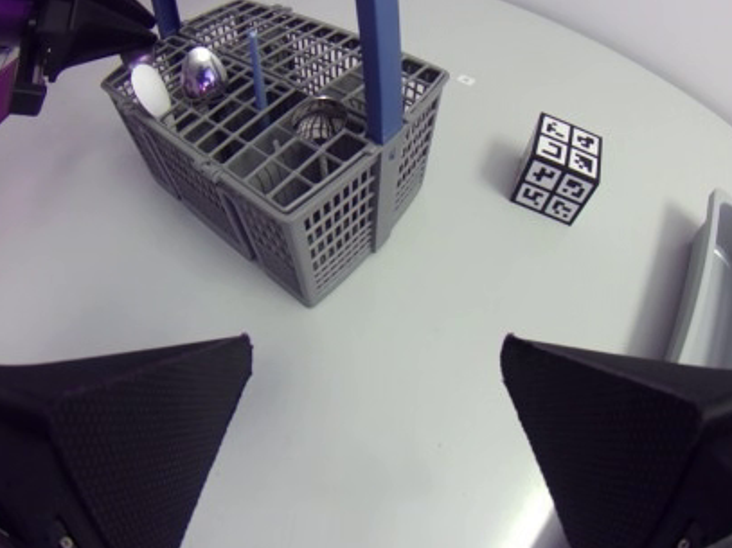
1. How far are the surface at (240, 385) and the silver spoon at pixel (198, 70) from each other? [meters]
0.193 meters or so.
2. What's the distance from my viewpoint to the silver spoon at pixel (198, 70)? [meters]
It's roughly 0.205 meters from the lens.
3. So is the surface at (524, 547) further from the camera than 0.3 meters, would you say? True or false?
false
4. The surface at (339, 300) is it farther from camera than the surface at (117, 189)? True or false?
false
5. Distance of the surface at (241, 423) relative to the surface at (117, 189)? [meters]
~0.256 meters
